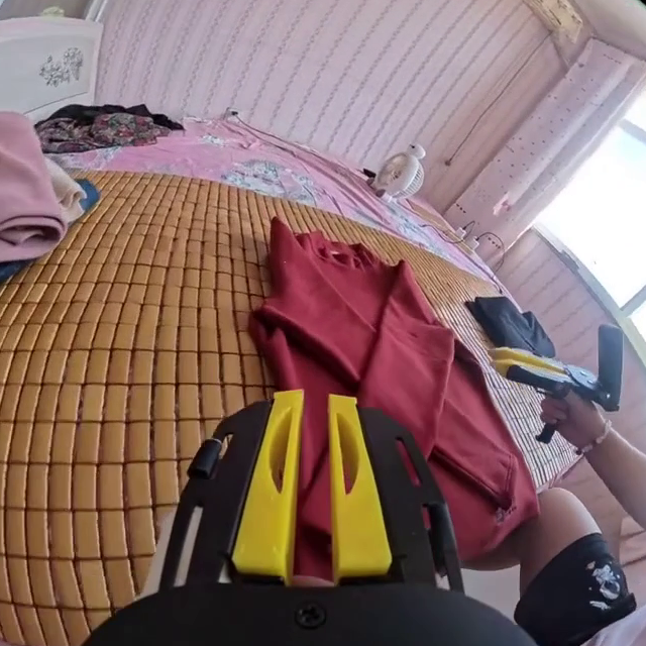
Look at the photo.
far object the point at [100, 543] vs the point at [114, 408]: point at [114, 408]
viewer distance to the point at [149, 414] (cm): 25.0
camera range to the point at [441, 232] (cm): 154.0
closer to camera (the point at [350, 323] vs the point at [280, 379]): point at [280, 379]
the point at [385, 336] depth value (cm): 50.2
d(the point at [280, 379], the point at [100, 543]) (cm): 26.2
straight-line distance the point at [385, 336] to the point at [441, 232] (cm): 130.5
